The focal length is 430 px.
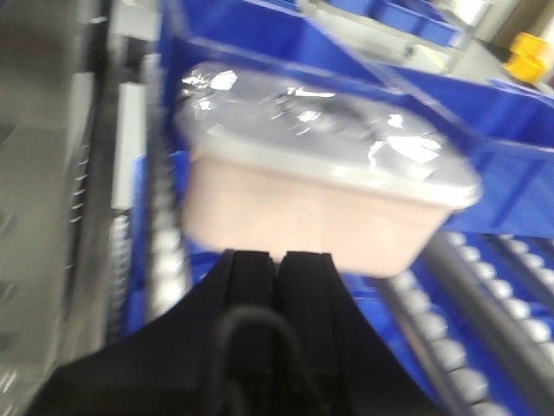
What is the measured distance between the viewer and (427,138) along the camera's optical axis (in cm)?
52.9

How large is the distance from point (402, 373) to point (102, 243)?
40.2cm

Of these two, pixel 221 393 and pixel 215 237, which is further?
pixel 215 237

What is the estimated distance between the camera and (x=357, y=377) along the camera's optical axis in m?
0.071

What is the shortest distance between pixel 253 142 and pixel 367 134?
16.7 cm

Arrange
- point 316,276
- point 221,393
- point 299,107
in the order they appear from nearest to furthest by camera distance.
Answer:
point 221,393
point 316,276
point 299,107

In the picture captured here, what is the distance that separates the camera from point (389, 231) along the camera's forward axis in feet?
1.444

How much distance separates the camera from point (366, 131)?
482 mm

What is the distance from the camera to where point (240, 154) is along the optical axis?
36.5cm

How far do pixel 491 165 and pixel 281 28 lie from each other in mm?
583

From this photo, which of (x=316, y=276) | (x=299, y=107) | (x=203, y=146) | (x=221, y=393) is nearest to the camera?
(x=221, y=393)

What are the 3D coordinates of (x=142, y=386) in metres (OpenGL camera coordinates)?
(-0.017, -0.028, -0.061)

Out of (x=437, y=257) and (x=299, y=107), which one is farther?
(x=437, y=257)

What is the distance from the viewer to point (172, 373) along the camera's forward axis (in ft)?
0.211

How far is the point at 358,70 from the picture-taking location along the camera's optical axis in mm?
816

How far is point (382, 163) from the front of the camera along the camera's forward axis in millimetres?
409

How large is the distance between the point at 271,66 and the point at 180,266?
12.11 inches

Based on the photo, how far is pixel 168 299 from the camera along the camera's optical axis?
0.404 m

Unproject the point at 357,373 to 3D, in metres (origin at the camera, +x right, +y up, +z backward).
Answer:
(0.015, -0.031, -0.072)

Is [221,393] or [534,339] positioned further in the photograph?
[534,339]

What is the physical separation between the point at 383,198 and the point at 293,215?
8.7cm

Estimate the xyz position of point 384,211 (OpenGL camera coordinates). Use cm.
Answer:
(11.7, -2.3, -41.9)

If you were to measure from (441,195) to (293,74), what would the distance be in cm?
28.3
